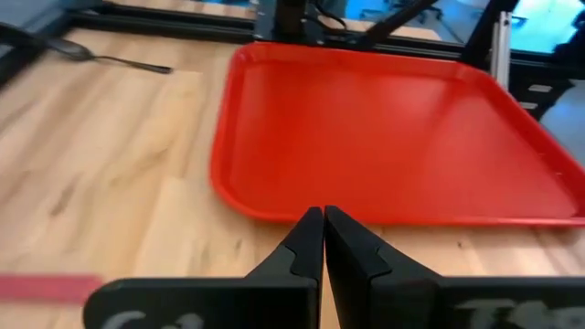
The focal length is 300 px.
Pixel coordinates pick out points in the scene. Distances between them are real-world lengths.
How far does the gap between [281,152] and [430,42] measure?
45.2cm

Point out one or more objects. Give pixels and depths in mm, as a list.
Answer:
- tray [384,129]: 407 mm

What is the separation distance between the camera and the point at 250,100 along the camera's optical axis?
0.412 meters

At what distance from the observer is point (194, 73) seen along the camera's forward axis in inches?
17.53

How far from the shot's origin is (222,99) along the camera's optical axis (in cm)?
36.7

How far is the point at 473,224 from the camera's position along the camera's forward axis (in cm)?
28.9

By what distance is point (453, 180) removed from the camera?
352 mm

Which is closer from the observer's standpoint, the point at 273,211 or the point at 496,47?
the point at 273,211

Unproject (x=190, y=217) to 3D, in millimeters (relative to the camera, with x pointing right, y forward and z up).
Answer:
(-97, 274, -46)

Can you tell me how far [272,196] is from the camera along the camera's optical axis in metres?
0.302

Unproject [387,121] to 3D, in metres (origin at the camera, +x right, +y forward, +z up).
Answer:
(0.130, 0.420, 0.066)

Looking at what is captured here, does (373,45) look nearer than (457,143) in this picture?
No

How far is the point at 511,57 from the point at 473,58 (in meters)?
0.110

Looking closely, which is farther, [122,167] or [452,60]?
[452,60]

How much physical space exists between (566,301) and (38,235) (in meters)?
0.325

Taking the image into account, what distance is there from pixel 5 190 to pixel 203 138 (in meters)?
0.185

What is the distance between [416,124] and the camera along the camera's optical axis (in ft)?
1.390

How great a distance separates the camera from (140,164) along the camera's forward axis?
311mm
